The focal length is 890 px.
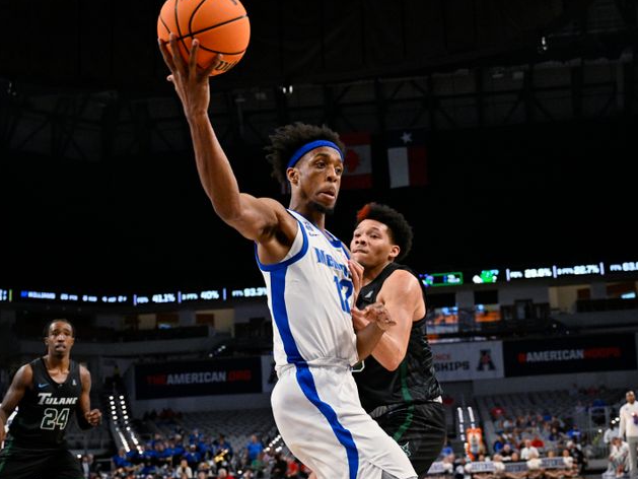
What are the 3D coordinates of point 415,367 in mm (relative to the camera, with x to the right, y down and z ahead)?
(538, 716, 4980)

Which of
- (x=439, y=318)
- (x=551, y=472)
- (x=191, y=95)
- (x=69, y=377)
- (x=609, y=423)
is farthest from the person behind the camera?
(x=439, y=318)

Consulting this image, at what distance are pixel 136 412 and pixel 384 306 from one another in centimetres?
3273

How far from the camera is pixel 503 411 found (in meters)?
31.3

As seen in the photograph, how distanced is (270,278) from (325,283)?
0.75ft

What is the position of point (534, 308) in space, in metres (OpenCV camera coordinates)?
(9.39, 2.99, 38.98)

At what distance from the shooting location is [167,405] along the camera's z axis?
35391 mm

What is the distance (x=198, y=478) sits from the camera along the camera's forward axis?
2333 centimetres

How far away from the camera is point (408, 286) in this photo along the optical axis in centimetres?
461

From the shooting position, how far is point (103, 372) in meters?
38.4

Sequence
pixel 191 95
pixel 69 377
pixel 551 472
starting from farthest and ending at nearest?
pixel 551 472 > pixel 69 377 > pixel 191 95

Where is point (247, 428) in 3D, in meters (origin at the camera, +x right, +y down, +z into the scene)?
(-2.56, 6.82, 32.18)

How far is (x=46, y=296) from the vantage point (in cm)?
3778

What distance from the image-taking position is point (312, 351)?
3639 mm

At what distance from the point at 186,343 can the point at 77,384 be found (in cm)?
3280

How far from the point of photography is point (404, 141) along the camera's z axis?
35880mm

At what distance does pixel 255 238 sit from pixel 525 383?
32.4 m

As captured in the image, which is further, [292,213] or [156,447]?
[156,447]

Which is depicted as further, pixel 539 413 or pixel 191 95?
pixel 539 413

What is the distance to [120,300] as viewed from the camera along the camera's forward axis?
130ft

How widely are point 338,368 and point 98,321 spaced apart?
3977 centimetres

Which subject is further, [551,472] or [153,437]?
[153,437]

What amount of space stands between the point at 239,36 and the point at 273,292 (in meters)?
1.12
